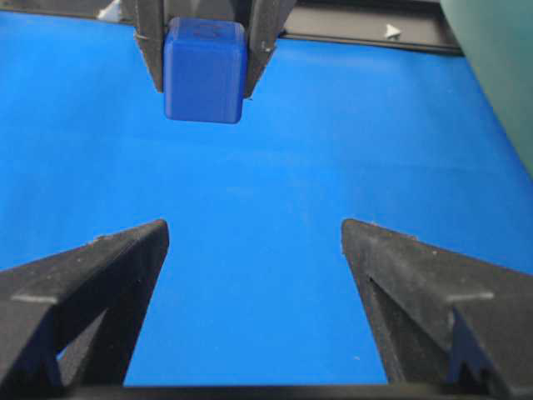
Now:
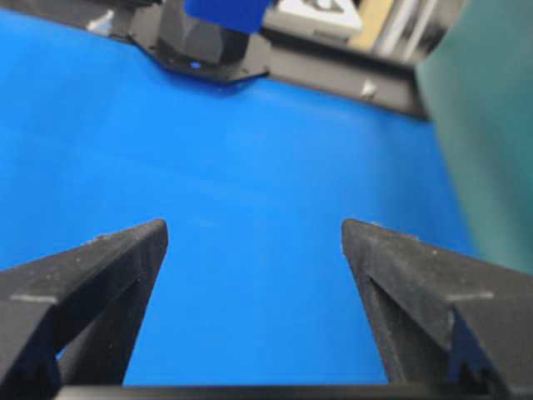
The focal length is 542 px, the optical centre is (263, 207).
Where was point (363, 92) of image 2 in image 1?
[387, 36]
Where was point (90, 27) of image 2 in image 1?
[100, 16]
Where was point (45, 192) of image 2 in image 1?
[76, 185]
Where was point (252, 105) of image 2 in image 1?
[272, 67]
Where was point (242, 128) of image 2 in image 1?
[265, 92]
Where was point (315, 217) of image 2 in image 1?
[351, 172]
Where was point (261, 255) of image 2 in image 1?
[299, 217]
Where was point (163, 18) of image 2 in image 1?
out of view
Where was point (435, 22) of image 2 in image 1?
out of view
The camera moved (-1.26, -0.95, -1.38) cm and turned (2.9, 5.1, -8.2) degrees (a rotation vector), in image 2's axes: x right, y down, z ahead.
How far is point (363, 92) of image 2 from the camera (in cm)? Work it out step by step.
In image 1: (387, 36)
Lens distortion: small
Without the rotation = (387, 36) rotated by (-2.9, -5.1, 8.2) degrees = (356, 84)
Shift in y = 84 - 92 = -8 px, too small to triangulate
Depth ≈ 80.6 cm
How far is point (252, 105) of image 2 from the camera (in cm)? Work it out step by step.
In image 1: (272, 67)
Lens distortion: small
Without the rotation = (272, 67) rotated by (-2.9, -5.1, 8.2) degrees = (242, 95)
Shift in x = 242 - 252 = -10 px
Pixels from centre = 242 - 263 = -21 px
Depth = (focal length * move right - pixels from centre * move ahead) / shift = (542 * (-1.26) - (-21) * (-1.38)) / (-10) = (-682.92 - 28.98) / (-10) = -711.9 / (-10) = 71.2 cm
